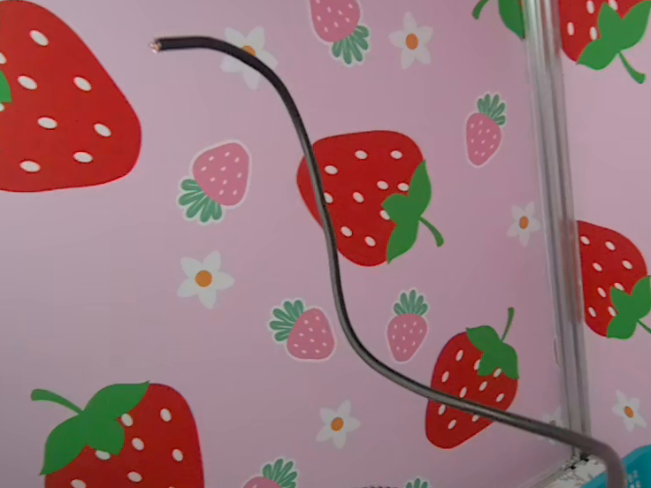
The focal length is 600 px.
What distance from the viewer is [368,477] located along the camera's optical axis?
827 mm

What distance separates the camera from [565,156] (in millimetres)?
852

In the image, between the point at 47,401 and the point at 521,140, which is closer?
the point at 47,401

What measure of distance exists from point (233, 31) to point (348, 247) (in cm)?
26.9

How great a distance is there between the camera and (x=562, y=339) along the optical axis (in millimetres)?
909

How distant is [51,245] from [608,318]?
74.0cm

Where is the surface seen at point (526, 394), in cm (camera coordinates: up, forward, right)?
(-23.1, 91.6, 33.2)

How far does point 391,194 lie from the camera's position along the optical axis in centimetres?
78.8

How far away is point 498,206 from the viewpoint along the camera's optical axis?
85.2 centimetres

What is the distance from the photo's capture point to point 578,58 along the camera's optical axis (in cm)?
79.6

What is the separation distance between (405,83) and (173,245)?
0.344 m

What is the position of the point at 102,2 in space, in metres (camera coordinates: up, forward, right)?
(0.224, 0.655, -0.215)

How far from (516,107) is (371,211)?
268 mm

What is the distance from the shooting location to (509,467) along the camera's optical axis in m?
0.922

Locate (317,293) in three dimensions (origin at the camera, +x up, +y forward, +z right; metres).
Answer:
(-0.061, 0.768, -0.002)

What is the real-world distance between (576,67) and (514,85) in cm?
8.7

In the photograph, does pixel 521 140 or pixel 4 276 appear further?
pixel 521 140

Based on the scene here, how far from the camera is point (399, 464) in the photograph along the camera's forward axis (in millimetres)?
845

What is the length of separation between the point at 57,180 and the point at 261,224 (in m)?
0.212

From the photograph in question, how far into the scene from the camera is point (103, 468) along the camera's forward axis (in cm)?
70.4
